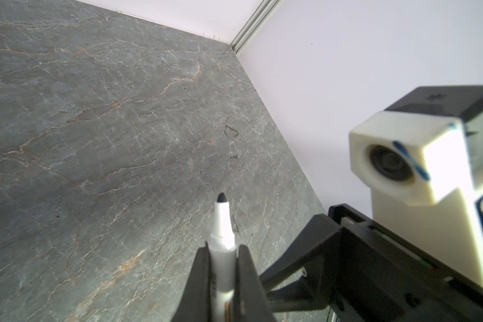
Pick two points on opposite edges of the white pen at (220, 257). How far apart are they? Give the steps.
Actual span ~ 1.1 cm
Endpoints: (210, 258), (236, 256)
Apparent span = sqrt((236 - 210)**2 + (258 - 256)**2) = 26 px
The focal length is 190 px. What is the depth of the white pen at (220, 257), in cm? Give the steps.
Depth = focal length * actual span / apparent span = 190 * 1.1 / 26 = 8.0 cm
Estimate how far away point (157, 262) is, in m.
0.23
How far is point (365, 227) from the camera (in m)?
0.13
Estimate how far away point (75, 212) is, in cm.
20.6
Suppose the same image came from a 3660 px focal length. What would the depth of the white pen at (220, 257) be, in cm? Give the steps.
Depth = focal length * actual span / apparent span = 3660 * 1.1 / 26 = 154.8 cm
